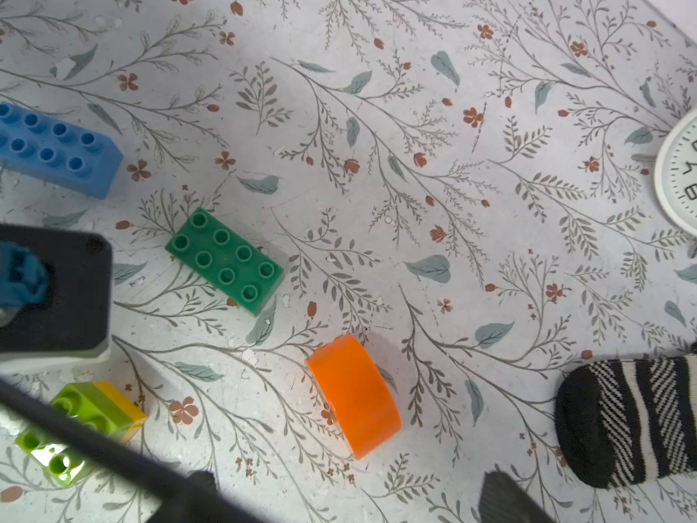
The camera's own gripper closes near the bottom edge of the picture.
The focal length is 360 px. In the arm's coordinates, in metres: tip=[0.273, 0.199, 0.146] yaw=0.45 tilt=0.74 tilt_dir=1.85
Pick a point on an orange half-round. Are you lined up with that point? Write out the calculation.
Orange half-round: at (354, 401)
Spot straight below the gripper: (317, 439)
Gap right in the picture ≈ 0.017 m
Gap up in the picture ≈ 0.021 m
Picture right, in the arm's axes = (cos(yaw), sin(yaw)) = (cos(0.45), sin(0.45)) = (0.900, 0.435)
Picture up, in the arm's axes = (-sin(yaw), cos(yaw)) = (-0.435, 0.900)
Move = gap right * picture right + gap up * picture up = 0.017 * (0.900, 0.435) + 0.021 * (-0.435, 0.900) = (0.006, 0.026) m
Target = tip + move = (0.273, 0.199) + (0.006, 0.026) = (0.279, 0.225) m
Distance to move = sqrt(0.006^2 + 0.026^2) = 0.027 m
Lined up (within 0.02 m)? 0.027 >= 0.02, so no
